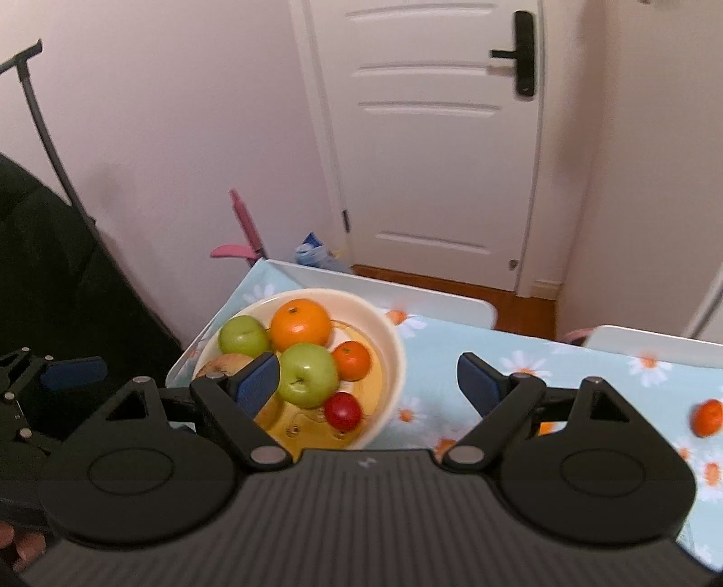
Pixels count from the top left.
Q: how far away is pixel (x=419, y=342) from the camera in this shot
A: 33.4 centimetres
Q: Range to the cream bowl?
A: 29.7 centimetres
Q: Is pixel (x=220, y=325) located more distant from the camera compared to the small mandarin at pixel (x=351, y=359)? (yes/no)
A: Yes
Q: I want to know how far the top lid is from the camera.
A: This photo doesn't show any top lid.
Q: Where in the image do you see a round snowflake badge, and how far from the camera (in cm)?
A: I don't see the round snowflake badge anywhere in the frame.
